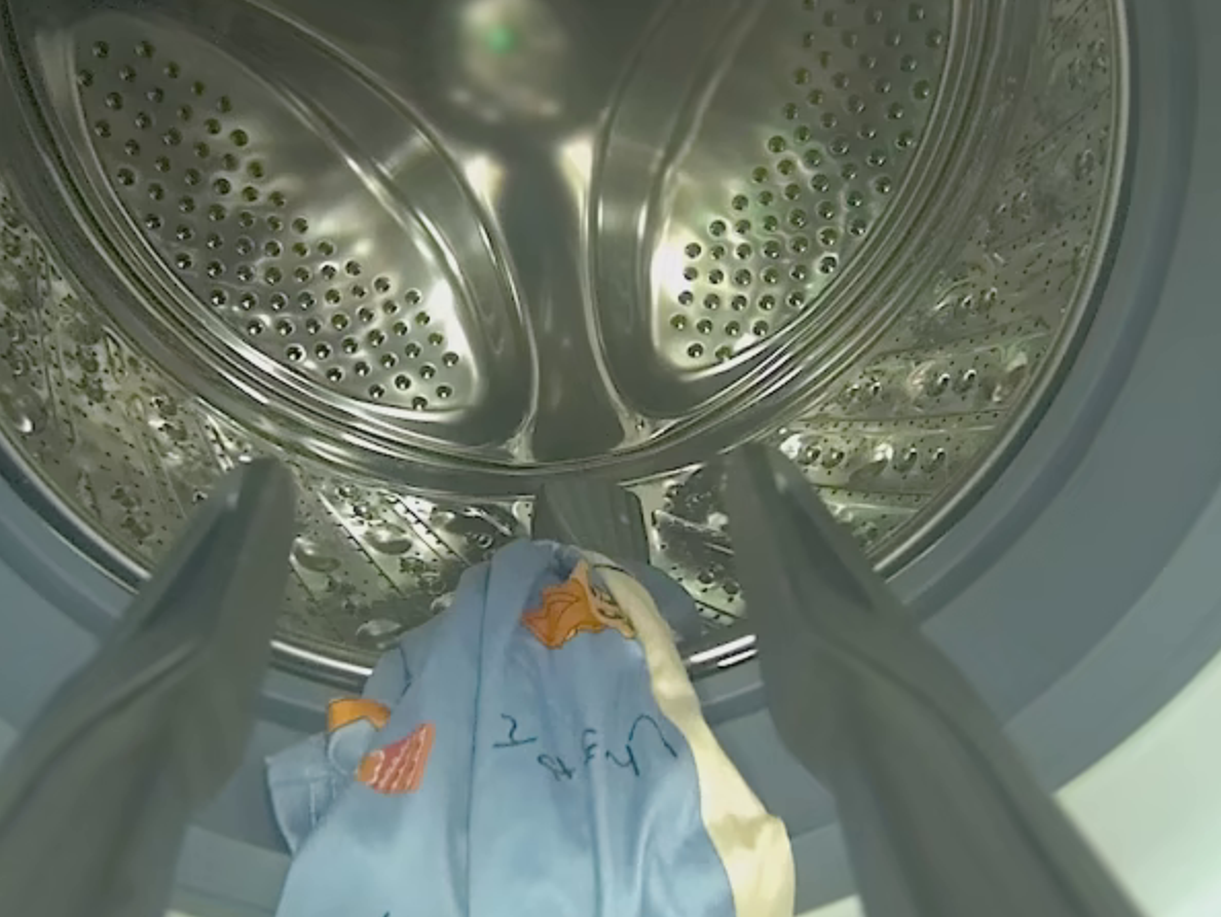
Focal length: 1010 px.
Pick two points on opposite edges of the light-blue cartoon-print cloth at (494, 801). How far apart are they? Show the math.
Physical size: about 12.0 cm
Edge pixels: (274, 801), (757, 801)
Size in the image = 757 - 274 = 483 px
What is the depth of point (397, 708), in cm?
27.3
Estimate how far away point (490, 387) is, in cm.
58.7
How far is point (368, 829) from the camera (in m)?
0.237
